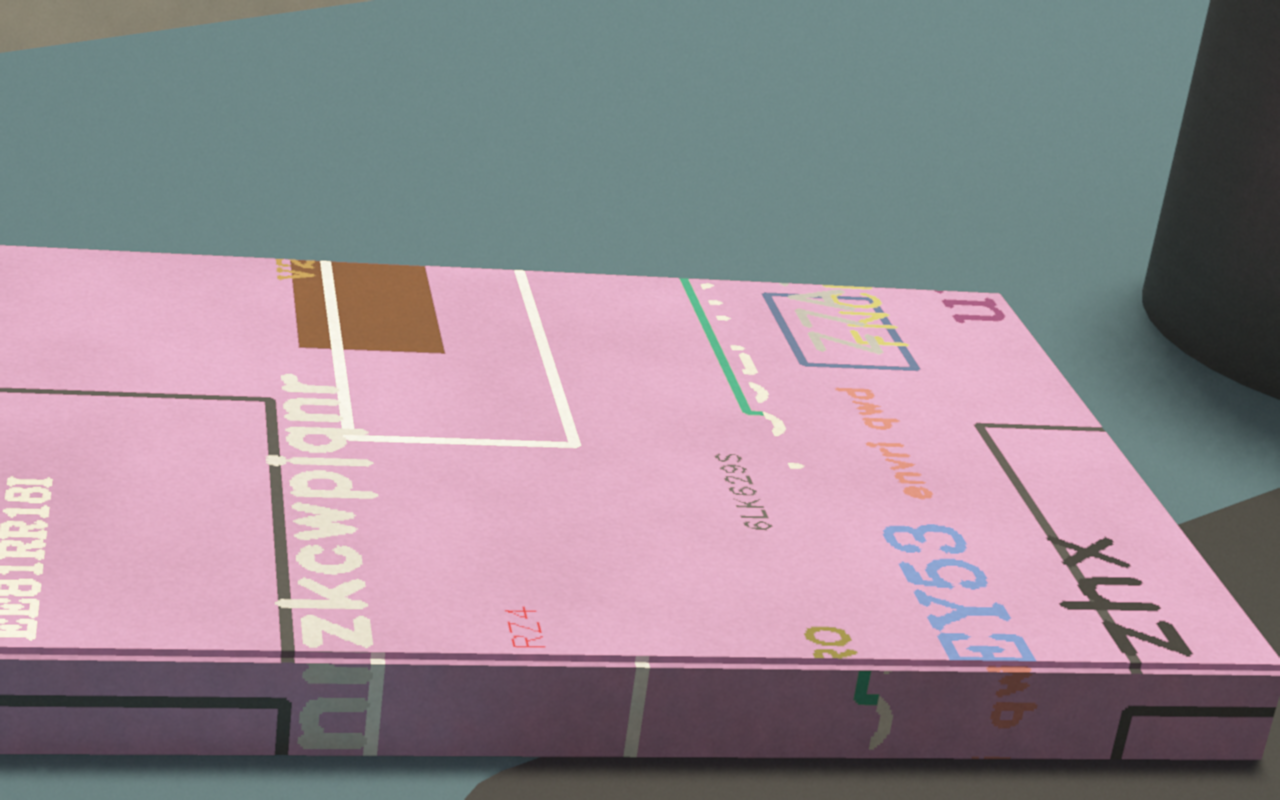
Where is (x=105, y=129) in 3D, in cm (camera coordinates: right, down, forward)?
(-10.4, -5.3, 45.6)

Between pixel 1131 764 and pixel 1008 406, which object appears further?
pixel 1008 406

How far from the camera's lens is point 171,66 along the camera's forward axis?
49.6cm

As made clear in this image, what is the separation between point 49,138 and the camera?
44.8 cm

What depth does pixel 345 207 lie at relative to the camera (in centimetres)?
43.5

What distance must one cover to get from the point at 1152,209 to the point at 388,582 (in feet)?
0.838

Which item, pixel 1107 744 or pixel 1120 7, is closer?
pixel 1107 744

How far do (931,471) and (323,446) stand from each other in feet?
0.282

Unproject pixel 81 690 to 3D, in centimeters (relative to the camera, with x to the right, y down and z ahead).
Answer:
(-6.3, 3.3, 26.5)

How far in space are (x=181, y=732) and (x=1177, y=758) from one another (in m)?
0.125

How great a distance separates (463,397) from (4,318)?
0.224 ft

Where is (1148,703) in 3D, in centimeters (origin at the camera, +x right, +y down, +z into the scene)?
(6.4, 3.8, 29.2)

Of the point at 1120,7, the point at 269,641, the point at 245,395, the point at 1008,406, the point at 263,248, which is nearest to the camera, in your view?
the point at 269,641

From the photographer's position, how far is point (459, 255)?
42.0 cm

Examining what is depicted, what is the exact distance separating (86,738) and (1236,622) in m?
0.146

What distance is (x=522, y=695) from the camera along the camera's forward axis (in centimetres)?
27.6

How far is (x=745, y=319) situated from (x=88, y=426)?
0.111 m

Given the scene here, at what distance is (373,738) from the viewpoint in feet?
0.902

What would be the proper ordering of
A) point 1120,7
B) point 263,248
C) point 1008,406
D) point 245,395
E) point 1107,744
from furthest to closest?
point 1120,7 > point 263,248 > point 1008,406 > point 245,395 > point 1107,744

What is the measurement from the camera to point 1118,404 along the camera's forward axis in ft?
1.302

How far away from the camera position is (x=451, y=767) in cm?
27.6

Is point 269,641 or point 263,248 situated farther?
point 263,248

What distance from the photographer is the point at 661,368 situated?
0.353m
